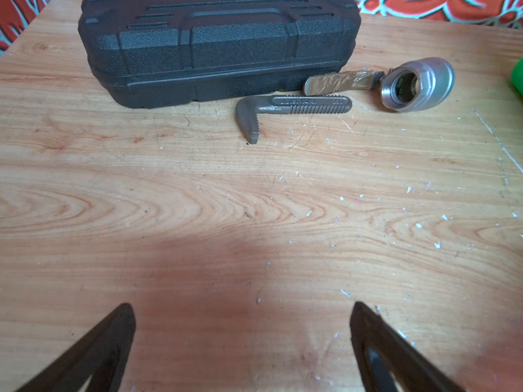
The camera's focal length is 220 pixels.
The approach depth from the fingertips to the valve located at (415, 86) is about 6.5 inches.
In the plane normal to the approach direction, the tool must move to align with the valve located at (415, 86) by 6.5 inches to the right and 3.0 inches up.
